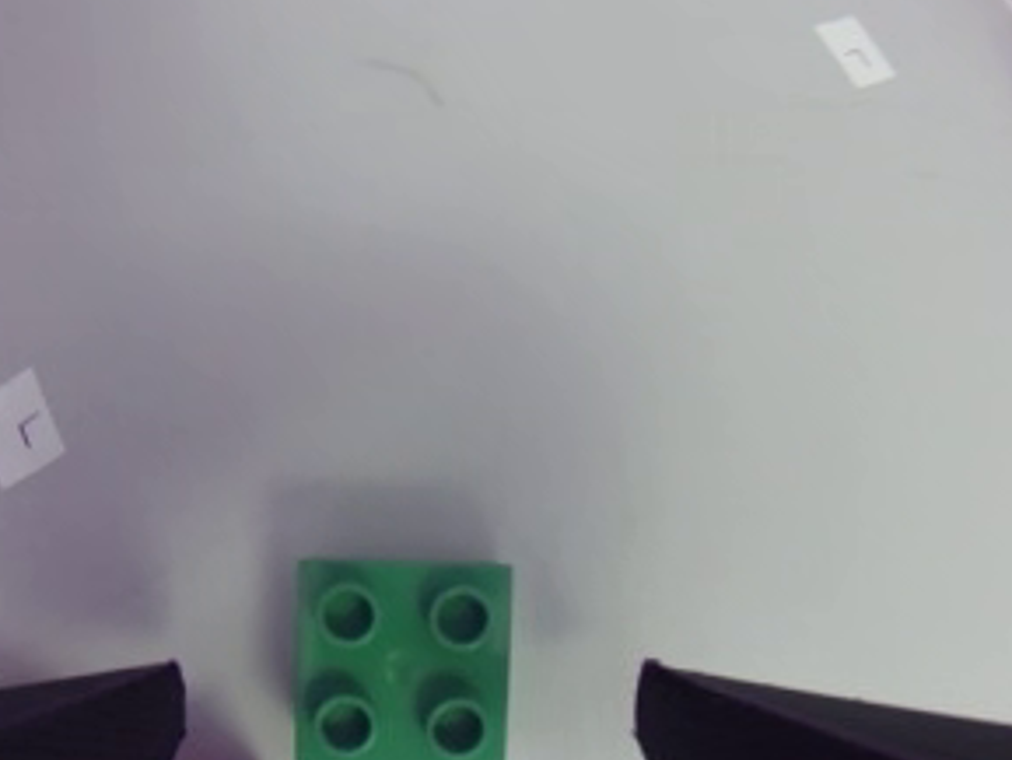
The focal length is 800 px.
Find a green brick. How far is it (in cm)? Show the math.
Position in the image: (404, 660)
Endpoints: (295, 665), (509, 665)
Apparent size = 509 - 295 = 214 px
Real size: about 3.1 cm
Depth = focal length * real size / apparent size = 800 * 3.1 / 214 = 11.6 cm
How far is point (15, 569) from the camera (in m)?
0.13
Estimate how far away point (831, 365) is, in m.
0.14
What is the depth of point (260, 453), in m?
0.14
